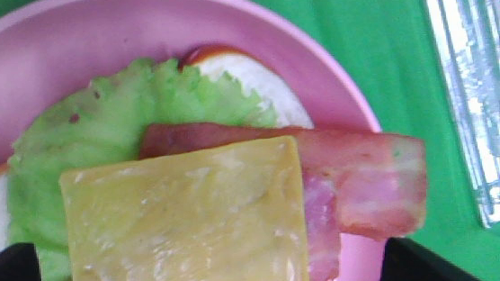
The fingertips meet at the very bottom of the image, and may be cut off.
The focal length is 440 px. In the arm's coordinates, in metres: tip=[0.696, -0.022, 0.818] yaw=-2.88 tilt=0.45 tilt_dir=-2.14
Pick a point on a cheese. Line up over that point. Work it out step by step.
Cheese: at (187, 242)
Where the gripper would land: (167, 233)
Gap right in the picture ≈ 0.007 m
Gap up in the picture ≈ -0.004 m
Picture right, in the arm's axes = (cos(yaw), sin(yaw)) = (cos(-2.88), sin(-2.88)) = (-0.966, -0.259)
Picture up, in the arm's axes = (-sin(yaw), cos(yaw)) = (0.259, -0.966)
Move = gap right × picture right + gap up × picture up = 0.007 × (-0.966, -0.259) + (-0.004) × (0.259, -0.966) = (-0.008, 0.002) m
New position = tip + move = (0.696, -0.022) + (-0.008, 0.002) = (0.688, -0.020) m
Distance to move = √((-0.008)² + 0.002²) = 0.008 m
Lined up already (within 0.02 m)? 0.008 < 0.02, so yes
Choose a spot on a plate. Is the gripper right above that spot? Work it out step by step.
Plate: at (41, 52)
Where the gripper would land: (167, 233)
Gap right in the picture ≈ -0.043 m
Gap up in the picture ≈ 0.063 m
Picture right, in the arm's axes = (cos(yaw), sin(yaw)) = (cos(-2.88), sin(-2.88)) = (-0.966, -0.259)
Picture up, in the arm's axes = (-sin(yaw), cos(yaw)) = (0.259, -0.966)
Move = gap right × picture right + gap up × picture up = -0.043 × (-0.966, -0.259) + 0.063 × (0.259, -0.966) = (0.058, -0.050) m
New position = tip + move = (0.696, -0.022) + (0.058, -0.050) = (0.754, -0.072) m
Distance to move = √(0.058² + (-0.050)²) = 0.077 m
Lined up (within 0.02 m)? 0.077 ≥ 0.02, so no
